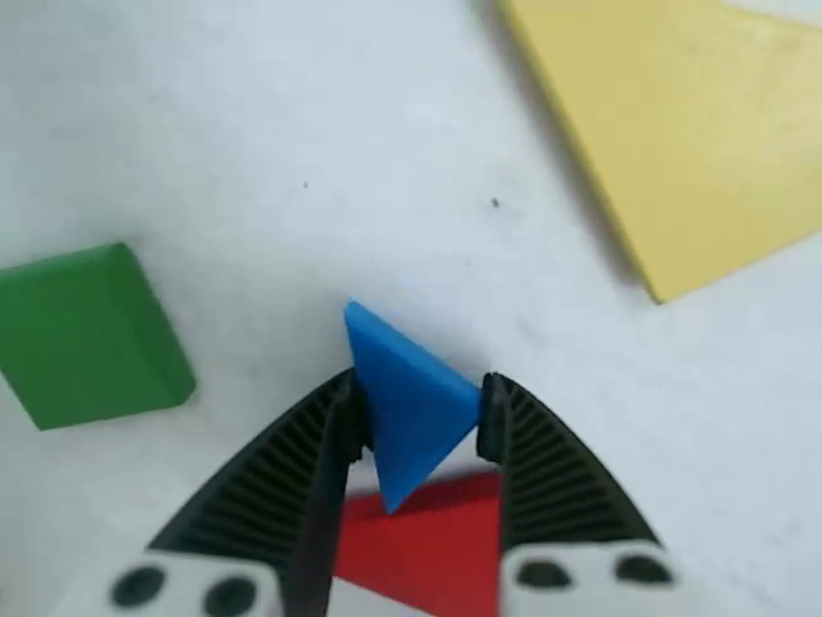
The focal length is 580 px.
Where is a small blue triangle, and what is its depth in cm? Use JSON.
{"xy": [411, 400], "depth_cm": 11.6}
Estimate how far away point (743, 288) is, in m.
0.112
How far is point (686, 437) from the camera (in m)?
0.128
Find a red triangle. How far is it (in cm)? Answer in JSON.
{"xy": [424, 546], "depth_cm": 13.7}
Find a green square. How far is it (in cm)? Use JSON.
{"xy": [90, 337], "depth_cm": 11.4}
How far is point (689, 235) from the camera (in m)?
0.102
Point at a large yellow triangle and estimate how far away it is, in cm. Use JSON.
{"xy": [681, 129], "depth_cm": 9.5}
